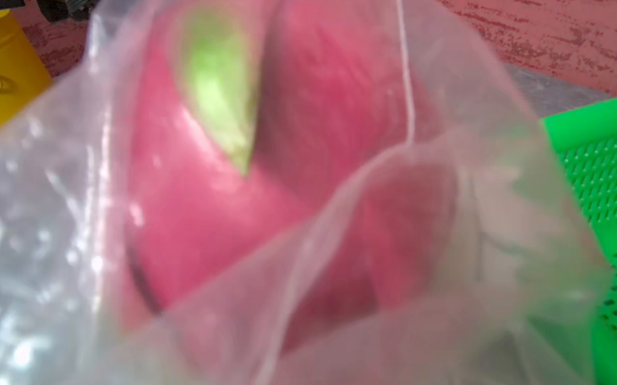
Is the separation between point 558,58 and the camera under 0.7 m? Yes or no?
Yes.
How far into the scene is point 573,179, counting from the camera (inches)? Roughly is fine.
9
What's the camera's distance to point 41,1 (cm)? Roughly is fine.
25
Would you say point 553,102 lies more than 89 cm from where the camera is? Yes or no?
No.
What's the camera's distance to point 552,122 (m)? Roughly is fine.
0.21
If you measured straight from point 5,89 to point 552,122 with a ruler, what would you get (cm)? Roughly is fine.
49
